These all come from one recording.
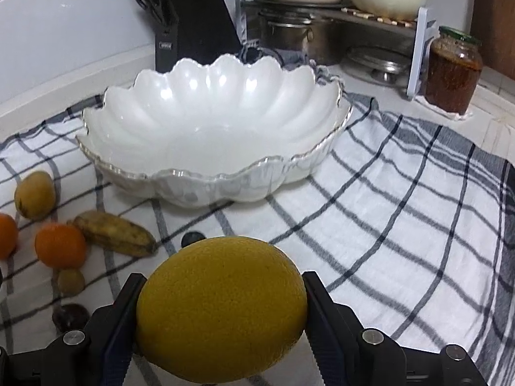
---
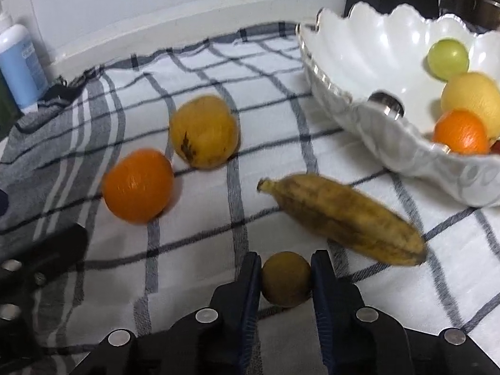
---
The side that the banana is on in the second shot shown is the right.
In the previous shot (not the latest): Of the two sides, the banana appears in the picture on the left.
